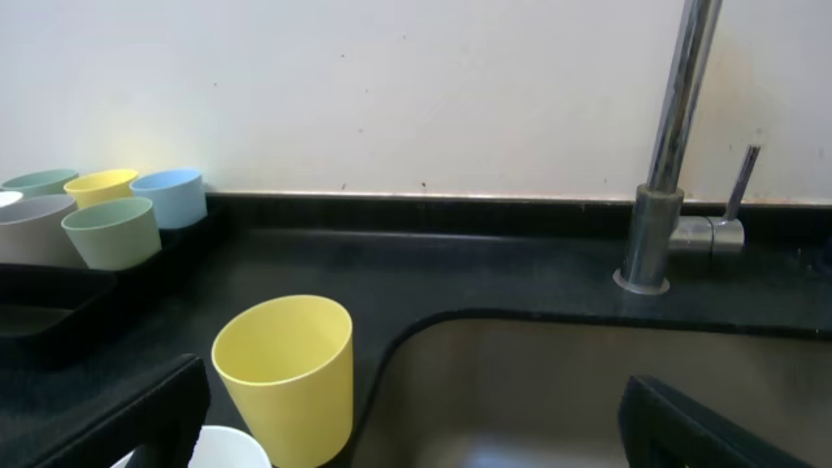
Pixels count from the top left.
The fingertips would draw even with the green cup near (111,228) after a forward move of 11.0 inches.
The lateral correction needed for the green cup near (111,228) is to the left.
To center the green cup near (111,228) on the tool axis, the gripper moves 11.5 inches to the left and 4.3 inches down.
